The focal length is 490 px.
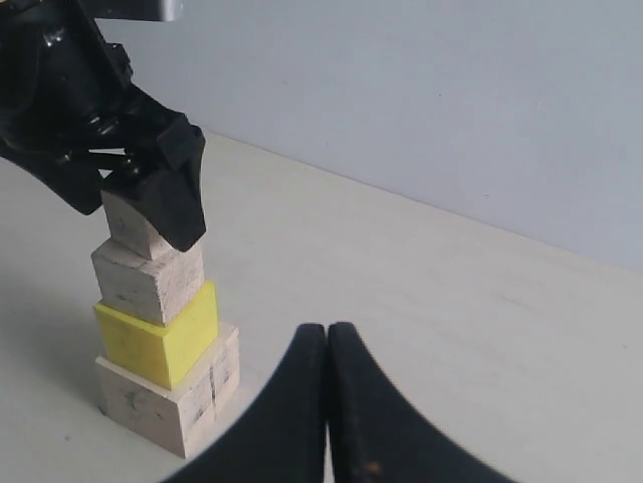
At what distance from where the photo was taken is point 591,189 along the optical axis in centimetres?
61.8

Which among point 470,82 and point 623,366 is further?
point 470,82

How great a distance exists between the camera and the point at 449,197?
720 mm

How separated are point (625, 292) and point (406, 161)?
0.323 metres

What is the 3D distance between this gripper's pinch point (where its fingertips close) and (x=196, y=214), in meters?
0.201

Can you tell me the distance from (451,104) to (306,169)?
10.01 inches

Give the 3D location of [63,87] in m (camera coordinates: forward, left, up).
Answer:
(0.229, 0.117, 0.061)

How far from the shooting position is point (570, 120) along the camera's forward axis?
592 mm

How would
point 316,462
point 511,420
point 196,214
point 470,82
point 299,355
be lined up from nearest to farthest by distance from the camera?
point 316,462
point 299,355
point 196,214
point 511,420
point 470,82

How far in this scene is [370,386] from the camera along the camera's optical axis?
87 mm

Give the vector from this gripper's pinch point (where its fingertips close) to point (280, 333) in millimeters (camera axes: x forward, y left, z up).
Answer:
(397, 42, -83)

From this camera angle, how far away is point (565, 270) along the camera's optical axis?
0.637 m

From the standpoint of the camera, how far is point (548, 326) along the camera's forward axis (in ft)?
1.815

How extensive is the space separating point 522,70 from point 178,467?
1.801 feet

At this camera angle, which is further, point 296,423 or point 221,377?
point 221,377

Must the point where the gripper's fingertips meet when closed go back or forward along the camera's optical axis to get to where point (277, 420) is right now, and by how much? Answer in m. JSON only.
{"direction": "back", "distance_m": 0.044}

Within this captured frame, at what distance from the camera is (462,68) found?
0.624m

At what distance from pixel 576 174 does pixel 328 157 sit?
0.353 metres

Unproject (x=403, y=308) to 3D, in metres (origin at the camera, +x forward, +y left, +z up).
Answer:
(0.560, -0.094, -0.098)

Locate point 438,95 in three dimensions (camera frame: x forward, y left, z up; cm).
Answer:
(65.4, -15.6, 16.6)

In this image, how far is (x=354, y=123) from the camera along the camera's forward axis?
73.8 centimetres

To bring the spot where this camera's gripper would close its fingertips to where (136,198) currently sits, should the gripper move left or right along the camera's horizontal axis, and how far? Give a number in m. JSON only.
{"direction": "left", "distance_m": 0.098}

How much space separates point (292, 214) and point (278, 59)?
24.2 cm

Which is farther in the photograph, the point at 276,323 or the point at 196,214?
the point at 276,323

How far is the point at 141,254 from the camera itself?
12.50 inches

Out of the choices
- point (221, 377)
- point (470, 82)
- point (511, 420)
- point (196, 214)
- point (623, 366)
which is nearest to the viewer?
point (196, 214)

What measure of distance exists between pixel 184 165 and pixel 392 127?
18.93 inches
